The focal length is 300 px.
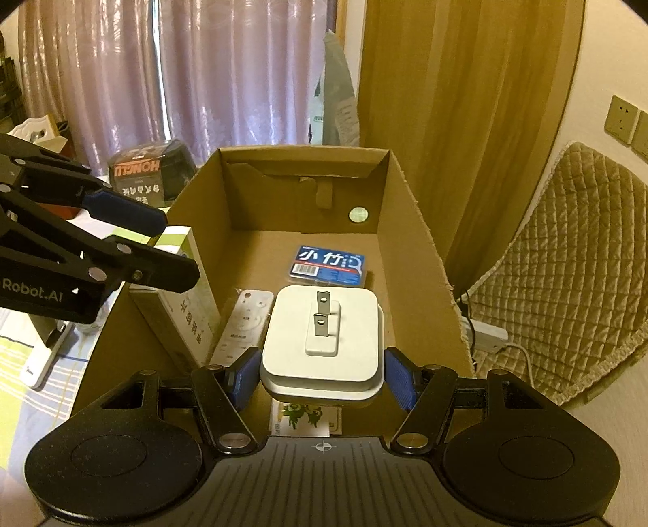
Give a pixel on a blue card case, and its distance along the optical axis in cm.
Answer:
[328,264], 32.7 cm

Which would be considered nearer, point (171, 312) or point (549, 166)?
point (171, 312)

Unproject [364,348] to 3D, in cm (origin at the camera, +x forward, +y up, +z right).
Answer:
(12.9, -2.9, 1.8)

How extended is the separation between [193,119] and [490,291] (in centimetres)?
144.7

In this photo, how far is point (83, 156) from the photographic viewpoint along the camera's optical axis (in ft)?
4.002

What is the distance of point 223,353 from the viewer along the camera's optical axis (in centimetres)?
26.0

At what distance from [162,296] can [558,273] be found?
0.661 metres

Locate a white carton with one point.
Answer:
(186,300)

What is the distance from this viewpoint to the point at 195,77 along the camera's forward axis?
1078mm

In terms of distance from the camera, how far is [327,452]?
0.169 feet

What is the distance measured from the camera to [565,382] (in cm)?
41.0

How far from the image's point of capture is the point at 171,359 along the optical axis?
229 millimetres

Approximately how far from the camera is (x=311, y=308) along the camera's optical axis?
14.3cm

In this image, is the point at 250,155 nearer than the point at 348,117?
Yes

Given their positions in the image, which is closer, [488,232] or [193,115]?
[488,232]

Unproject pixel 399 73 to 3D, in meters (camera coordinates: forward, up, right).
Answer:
(0.456, 0.385, 0.142)

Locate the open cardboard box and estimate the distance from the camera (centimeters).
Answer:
(421, 243), 22.5 centimeters

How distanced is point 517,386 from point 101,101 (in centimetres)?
179.7

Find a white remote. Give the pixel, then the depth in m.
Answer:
(242, 324), 0.287 m

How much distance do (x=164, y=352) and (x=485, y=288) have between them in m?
0.760

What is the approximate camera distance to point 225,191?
364 mm
